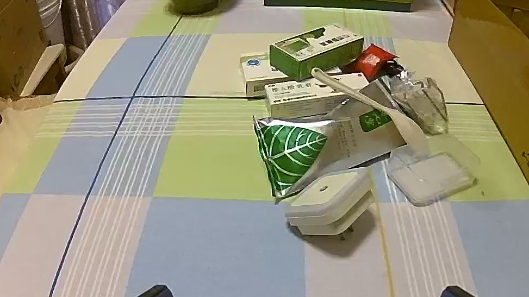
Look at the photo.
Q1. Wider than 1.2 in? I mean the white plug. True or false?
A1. True.

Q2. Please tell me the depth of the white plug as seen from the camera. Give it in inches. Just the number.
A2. 12.3

